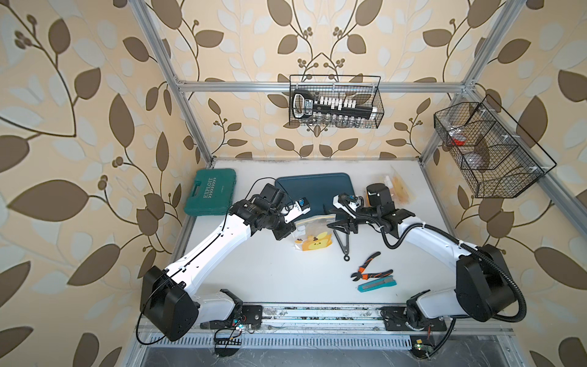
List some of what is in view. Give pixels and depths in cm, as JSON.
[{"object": "teal utility knife", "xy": [390, 281], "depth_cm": 81.4}, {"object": "black socket set holder", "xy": [304, 105], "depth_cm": 86.0}, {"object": "red item in basket", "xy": [460, 143], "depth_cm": 83.3}, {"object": "green plastic tool case", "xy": [211, 195], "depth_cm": 102.2}, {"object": "orange black pliers", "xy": [360, 275], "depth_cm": 83.7}]
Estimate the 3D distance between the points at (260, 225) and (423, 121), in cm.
95.1
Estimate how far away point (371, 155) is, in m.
1.252
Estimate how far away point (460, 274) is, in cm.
44.7
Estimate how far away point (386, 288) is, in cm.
81.2
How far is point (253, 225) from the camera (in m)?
0.543
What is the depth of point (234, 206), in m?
0.574
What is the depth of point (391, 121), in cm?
108.4
